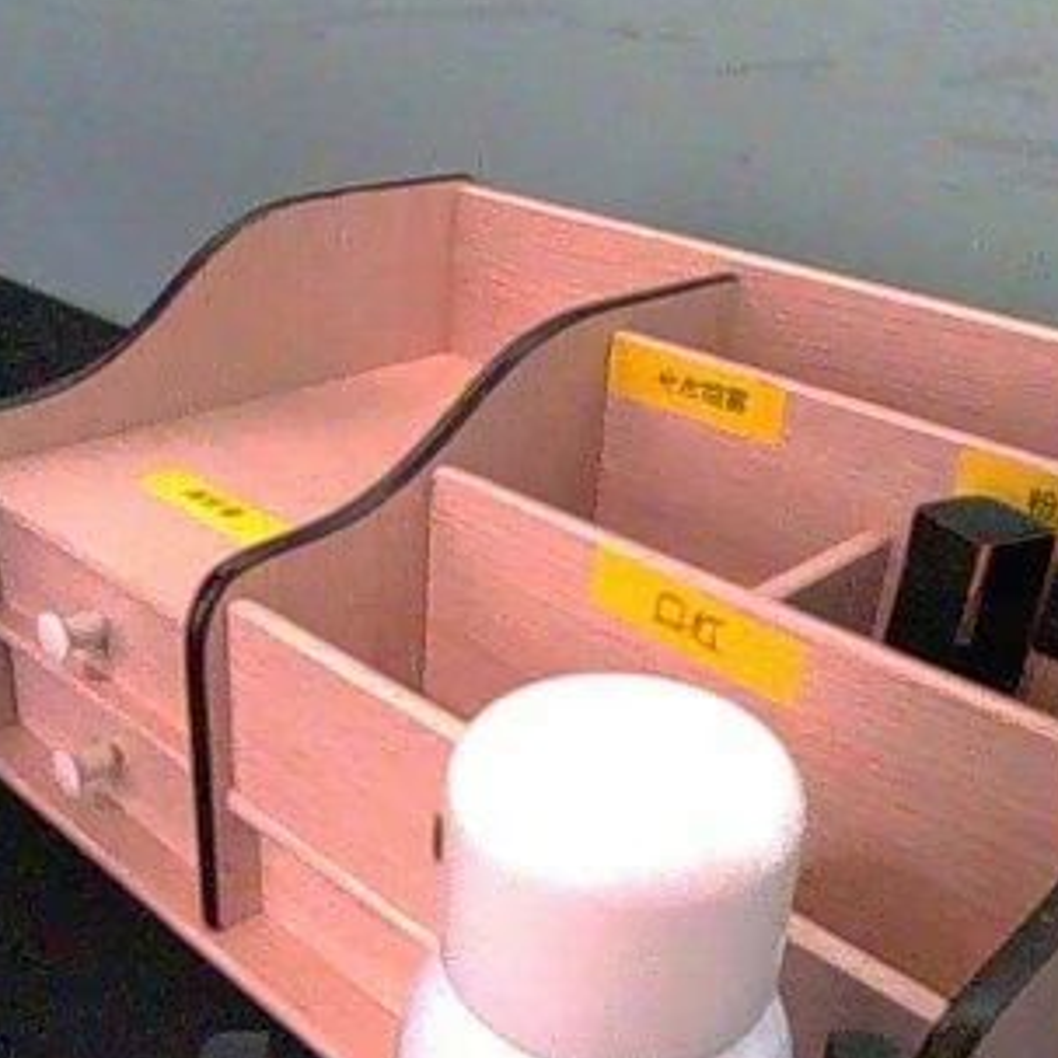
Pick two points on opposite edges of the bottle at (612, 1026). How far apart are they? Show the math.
Actual span ~ 4.0 cm
Opposite edges: (406, 1018), (787, 1033)
Span in the image = sqrt((787 - 406)**2 + (1033 - 1018)**2) = 381 px
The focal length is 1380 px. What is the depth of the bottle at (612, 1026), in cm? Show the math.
Depth = focal length * actual span / span in the image = 1380 * 4.0 / 381 = 14.5 cm
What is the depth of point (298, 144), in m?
0.604
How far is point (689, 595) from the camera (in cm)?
26.4
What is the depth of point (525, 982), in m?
0.131
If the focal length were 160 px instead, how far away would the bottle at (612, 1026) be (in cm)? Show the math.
Depth = focal length * actual span / span in the image = 160 * 4.0 / 381 = 1.7 cm
